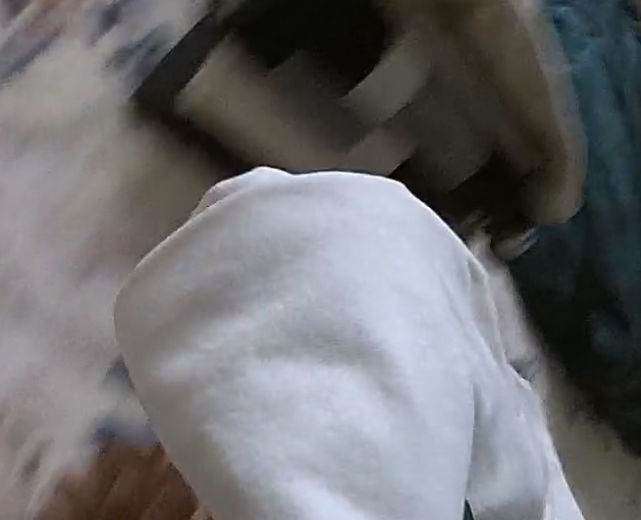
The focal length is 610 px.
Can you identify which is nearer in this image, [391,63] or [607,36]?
[391,63]

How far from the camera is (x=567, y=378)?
68.1 centimetres

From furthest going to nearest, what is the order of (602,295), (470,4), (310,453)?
(602,295) → (470,4) → (310,453)

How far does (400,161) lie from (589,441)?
523 mm

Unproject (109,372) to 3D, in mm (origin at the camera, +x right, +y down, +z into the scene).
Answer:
(-101, 50, 270)

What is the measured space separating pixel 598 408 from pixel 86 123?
2.318ft

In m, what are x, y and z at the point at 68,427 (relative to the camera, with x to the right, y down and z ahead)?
(-0.113, 0.069, 0.243)

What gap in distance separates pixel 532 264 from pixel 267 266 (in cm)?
58.8

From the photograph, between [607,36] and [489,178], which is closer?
[489,178]

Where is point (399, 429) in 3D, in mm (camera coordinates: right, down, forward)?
(12, 27, 92)

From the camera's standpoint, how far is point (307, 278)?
0.339ft

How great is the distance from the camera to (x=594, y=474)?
674mm

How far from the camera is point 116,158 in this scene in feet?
1.033

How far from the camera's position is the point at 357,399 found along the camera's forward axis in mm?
93

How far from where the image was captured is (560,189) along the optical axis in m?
0.376

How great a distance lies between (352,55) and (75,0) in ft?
0.566

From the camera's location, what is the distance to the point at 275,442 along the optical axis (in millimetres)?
86

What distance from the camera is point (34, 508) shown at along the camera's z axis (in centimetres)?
21.6

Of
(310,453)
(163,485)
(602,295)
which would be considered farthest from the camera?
(602,295)

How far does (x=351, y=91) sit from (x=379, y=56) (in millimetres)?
26

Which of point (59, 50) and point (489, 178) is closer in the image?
point (59, 50)

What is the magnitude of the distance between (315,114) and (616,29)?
2.517ft

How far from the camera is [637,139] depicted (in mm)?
722
